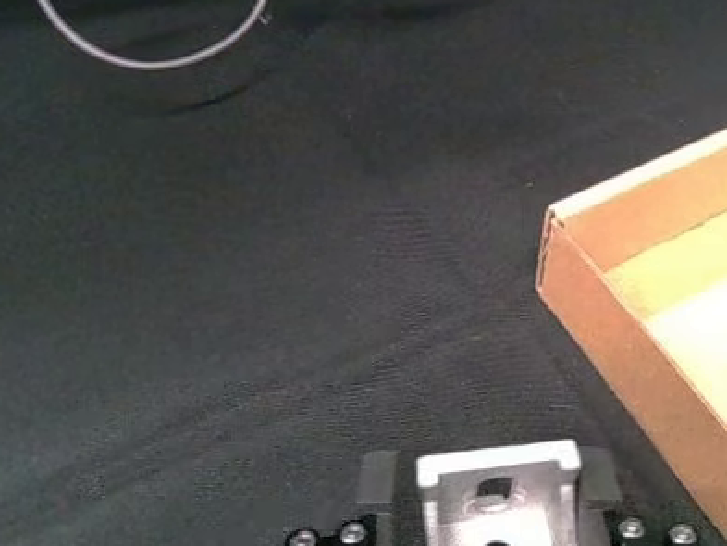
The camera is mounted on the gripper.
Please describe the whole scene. A dark cloth covers the surface, with an open cardboard box partly in view on the right. A pale curved cable or wire is at the top left. Part of a gripper, with a pale metal or plastic piece and some screws, shows at the bottom edge.
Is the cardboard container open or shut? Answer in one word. Open
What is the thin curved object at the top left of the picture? It looks like a pale, thin loop of cable or wire.
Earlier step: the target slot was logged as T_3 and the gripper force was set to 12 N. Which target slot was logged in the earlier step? Slot T_3
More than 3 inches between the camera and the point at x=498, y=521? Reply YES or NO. YES
